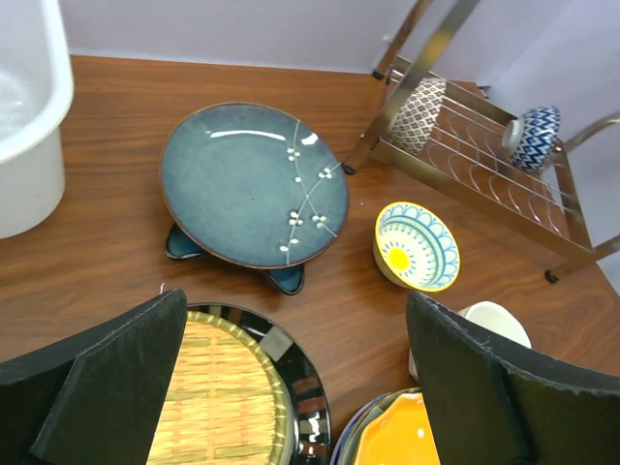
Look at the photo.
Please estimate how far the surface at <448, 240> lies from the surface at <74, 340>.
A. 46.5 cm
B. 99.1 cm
A. 46.5 cm
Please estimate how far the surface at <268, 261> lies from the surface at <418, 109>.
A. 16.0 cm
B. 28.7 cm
B. 28.7 cm
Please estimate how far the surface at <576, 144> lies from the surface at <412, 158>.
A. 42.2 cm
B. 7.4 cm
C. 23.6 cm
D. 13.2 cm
A. 42.2 cm
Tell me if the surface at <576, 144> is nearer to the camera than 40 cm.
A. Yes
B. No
B. No
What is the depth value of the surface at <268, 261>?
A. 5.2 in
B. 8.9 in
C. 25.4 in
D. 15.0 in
D. 15.0 in
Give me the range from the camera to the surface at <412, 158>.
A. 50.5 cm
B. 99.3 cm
A. 50.5 cm
